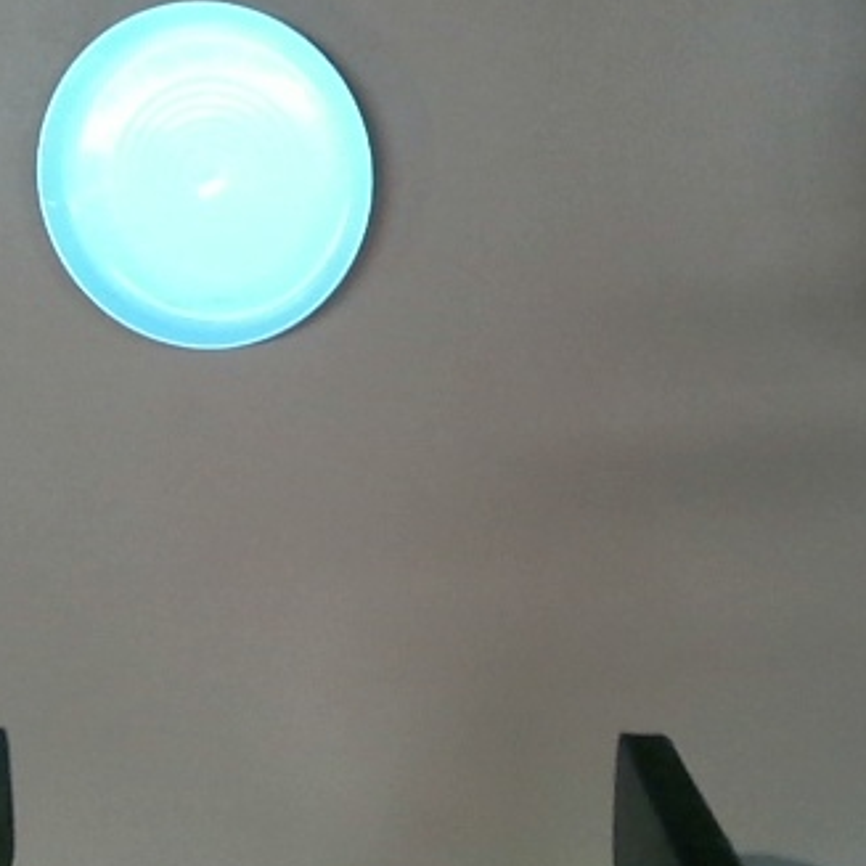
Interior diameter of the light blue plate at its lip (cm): 17
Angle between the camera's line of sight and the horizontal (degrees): 76
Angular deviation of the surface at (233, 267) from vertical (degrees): 89
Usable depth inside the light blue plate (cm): 1
